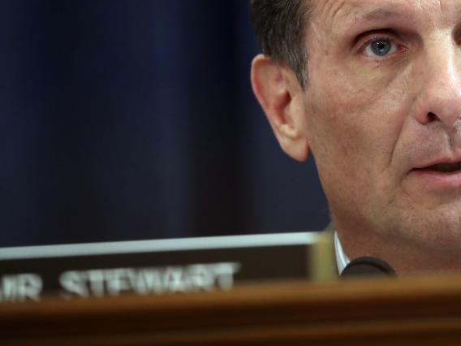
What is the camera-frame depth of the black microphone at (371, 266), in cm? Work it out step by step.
Edges: (340, 273), (395, 272)
Real span across the view ≈ 2.7 cm
Span in the image = √((395 - 340)² + (273 - 272)²) = 55 px
Focal length ≈ 4460 px
Depth = focal length × real span / span in the image = 4460 × 2.7 / 55 = 218.9 cm
